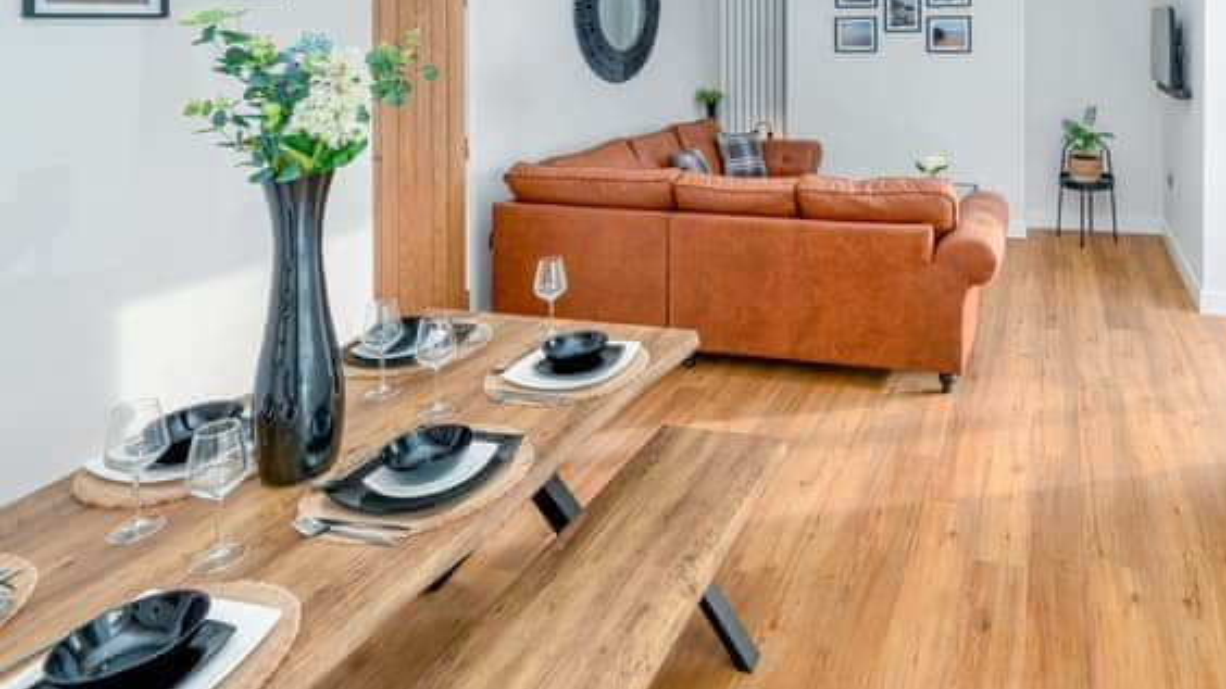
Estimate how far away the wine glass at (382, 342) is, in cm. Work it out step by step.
Edges: (386, 298), (373, 401)
True size ≈ 22.7 cm
Apparent size = sqrt((386 - 373)^2 + (401 - 298)^2) = 104 px
Focal length ≈ 1020 px
Depth = focal length * true size / apparent size = 1020 * 22.7 / 104 = 222.6 cm
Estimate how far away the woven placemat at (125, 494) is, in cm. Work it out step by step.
Edges: (70, 487), (186, 498)
True size ≈ 19.5 cm
Apparent size = sqrt((186 - 70)^2 + (498 - 487)^2) = 117 px
Depth = focal length * true size / apparent size = 1020 * 19.5 / 117 = 170.0 cm
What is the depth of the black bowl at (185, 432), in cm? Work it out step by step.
Edges: (156, 464), (240, 399)
True size ≈ 20.0 cm
Apparent size = sqrt((240 - 156)^2 + (464 - 399)^2) = 106 px
Depth = focal length * true size / apparent size = 1020 * 20.0 / 106 = 192.5 cm
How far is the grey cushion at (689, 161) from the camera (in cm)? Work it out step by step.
Edges: (668, 160), (710, 166)
True size ≈ 28.9 cm
Apparent size = sqrt((710 - 668)^2 + (166 - 160)^2) = 42 px
Depth = focal length * true size / apparent size = 1020 * 28.9 / 42 = 701.9 cm
